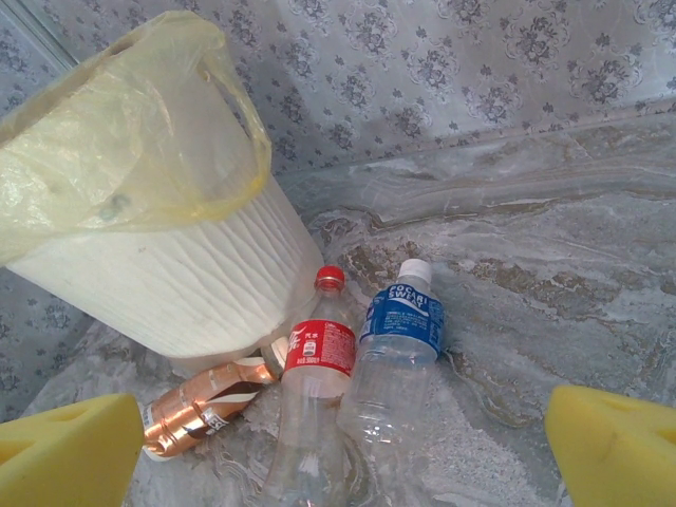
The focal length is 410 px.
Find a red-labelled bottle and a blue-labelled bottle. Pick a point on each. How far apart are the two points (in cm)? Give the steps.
Red-labelled bottle: pixel (306, 475), depth ≈ 34.1 cm
Blue-labelled bottle: pixel (402, 332), depth ≈ 32.1 cm
Gap in the image plane ≈ 14.6 cm
Depth gap = 34.1 − 32.1 = 2.0 cm
Straight-line distance = √(gap in the image plane² + depth gap²) = √(14.6² + 2.0²) = 14.7 cm
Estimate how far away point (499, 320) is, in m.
0.353
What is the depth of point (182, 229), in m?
0.324
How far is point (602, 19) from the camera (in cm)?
39.8
